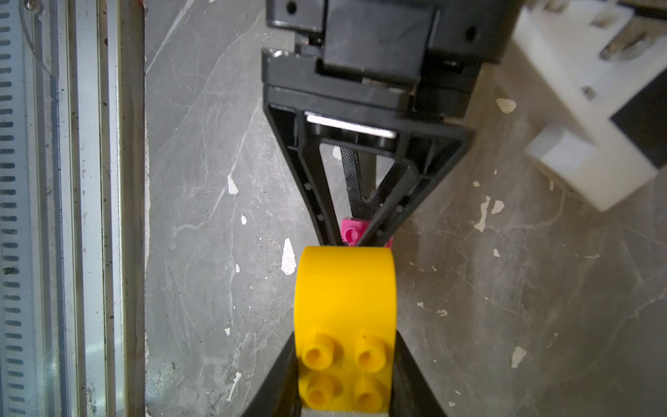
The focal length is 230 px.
Query: How much distance separates the camera from the rounded yellow brick at column 345, row 299?
Result: Around 7.5 cm
Query: Which sits closer to the camera, the surface at column 575, row 183 or the metal rail at column 90, row 216, in this frame?
Result: The surface at column 575, row 183
Query: Which is closer to where the photo was taken from, the surface at column 168, row 297 or the surface at column 516, row 172?
Result: The surface at column 516, row 172
